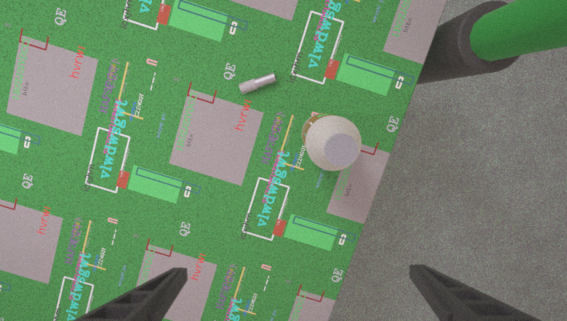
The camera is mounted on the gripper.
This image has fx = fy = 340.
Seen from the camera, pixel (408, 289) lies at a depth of 121.8 cm.
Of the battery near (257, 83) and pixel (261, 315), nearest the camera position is the battery near (257, 83).
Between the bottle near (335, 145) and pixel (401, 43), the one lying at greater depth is pixel (401, 43).
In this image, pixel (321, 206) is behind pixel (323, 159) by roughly 16.0 cm.
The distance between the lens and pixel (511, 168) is 114.5 cm.
